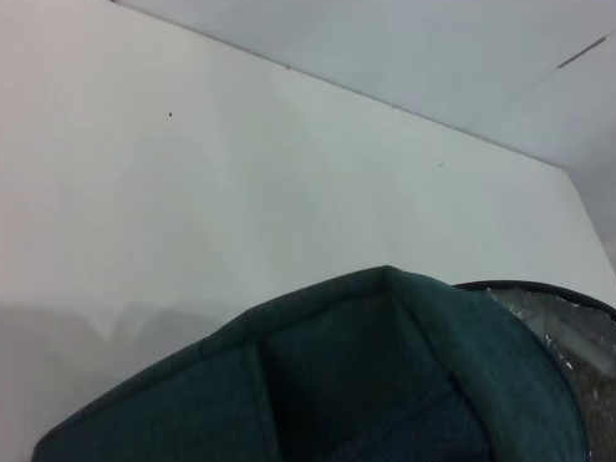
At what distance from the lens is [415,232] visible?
572mm

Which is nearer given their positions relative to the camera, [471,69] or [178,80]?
[178,80]

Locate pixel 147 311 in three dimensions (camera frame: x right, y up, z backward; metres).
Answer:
(-0.074, -0.037, -0.350)

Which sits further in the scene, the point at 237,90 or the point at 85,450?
the point at 237,90

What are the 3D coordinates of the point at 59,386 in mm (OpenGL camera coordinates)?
(-98, -62, -300)

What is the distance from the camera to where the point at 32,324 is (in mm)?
304

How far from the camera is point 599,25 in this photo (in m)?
0.608

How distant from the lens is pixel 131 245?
36.1cm

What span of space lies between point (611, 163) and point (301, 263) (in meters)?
0.611

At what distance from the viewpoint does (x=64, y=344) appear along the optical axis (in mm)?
310

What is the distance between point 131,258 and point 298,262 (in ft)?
0.397

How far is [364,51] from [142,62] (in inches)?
7.11

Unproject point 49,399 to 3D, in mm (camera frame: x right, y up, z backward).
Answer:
(-100, -65, -294)

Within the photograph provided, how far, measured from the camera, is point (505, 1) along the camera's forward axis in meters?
0.540

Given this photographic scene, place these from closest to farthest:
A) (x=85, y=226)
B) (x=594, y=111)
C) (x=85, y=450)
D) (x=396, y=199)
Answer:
(x=85, y=450) → (x=85, y=226) → (x=396, y=199) → (x=594, y=111)

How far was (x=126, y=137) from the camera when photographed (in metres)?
0.392

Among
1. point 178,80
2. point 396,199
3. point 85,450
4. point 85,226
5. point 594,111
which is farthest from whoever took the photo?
point 594,111

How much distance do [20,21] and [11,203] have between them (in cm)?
10.5

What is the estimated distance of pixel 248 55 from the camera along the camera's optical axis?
1.673 feet

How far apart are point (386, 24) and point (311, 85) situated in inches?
2.69

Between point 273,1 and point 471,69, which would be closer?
point 273,1

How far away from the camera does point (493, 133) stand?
0.744m

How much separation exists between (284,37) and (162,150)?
5.61 inches
